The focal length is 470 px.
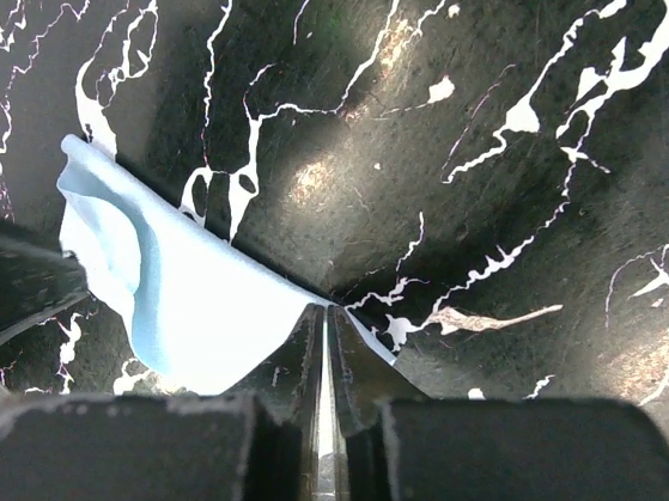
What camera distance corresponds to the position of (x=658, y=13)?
0.317 ft

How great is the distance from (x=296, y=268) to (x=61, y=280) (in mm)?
77

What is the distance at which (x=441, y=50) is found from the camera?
115mm

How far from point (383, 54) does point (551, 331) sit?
3.42 inches

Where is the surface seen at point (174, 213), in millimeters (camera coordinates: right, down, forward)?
(-56, -13, 163)

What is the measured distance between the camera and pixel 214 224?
0.524 ft

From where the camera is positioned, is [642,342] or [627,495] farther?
[642,342]

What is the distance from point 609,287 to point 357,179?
0.072 meters

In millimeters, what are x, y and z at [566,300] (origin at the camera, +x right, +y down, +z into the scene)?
(61, 13, 124)

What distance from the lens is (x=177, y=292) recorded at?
0.566 feet

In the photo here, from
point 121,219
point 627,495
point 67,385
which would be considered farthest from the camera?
point 67,385

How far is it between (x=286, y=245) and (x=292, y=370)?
6.6 centimetres

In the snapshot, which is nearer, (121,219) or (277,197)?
(277,197)

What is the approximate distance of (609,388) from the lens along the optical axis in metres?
0.127

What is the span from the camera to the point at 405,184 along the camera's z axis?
0.130 metres

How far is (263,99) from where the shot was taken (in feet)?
0.450

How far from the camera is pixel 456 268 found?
132mm

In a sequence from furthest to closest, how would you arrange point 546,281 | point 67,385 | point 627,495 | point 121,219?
point 67,385, point 121,219, point 546,281, point 627,495

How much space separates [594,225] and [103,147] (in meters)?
0.160

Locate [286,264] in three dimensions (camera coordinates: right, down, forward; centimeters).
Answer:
(-1.6, 0.5, 15.4)

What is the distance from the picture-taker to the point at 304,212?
145 millimetres

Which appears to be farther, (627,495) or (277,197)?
(277,197)

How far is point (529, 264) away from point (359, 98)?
6.4 cm
